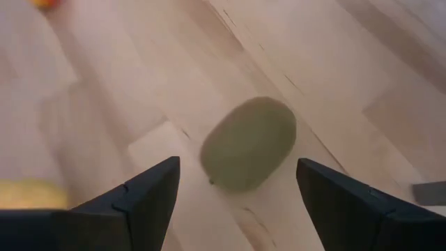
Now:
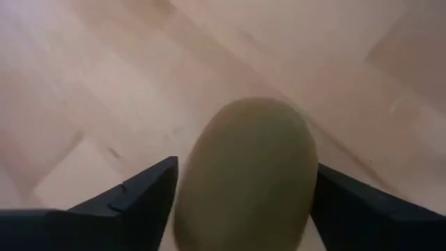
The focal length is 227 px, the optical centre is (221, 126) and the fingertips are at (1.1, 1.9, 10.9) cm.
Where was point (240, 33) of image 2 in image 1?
[282, 72]
